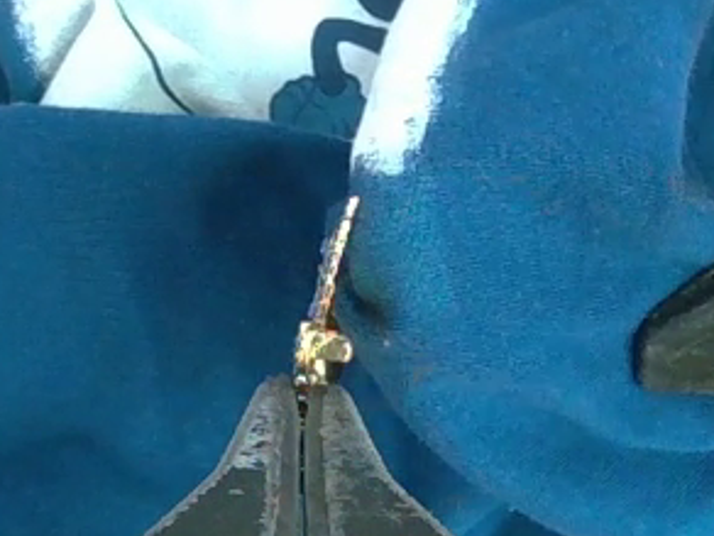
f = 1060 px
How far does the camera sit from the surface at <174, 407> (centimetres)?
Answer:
19
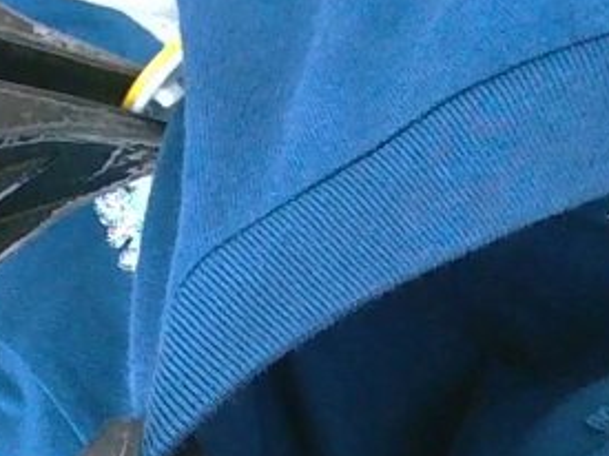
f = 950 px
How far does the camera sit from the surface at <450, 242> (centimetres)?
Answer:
13
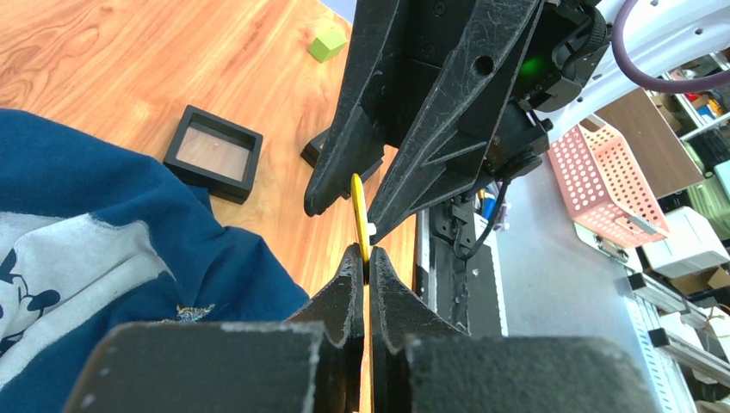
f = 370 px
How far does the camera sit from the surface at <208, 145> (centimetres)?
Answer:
33
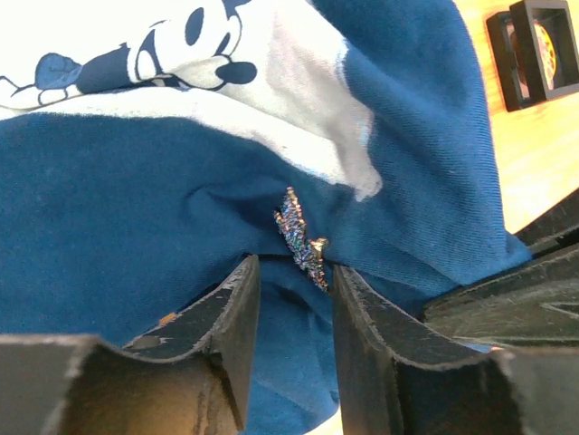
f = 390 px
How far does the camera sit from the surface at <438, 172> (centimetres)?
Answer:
11
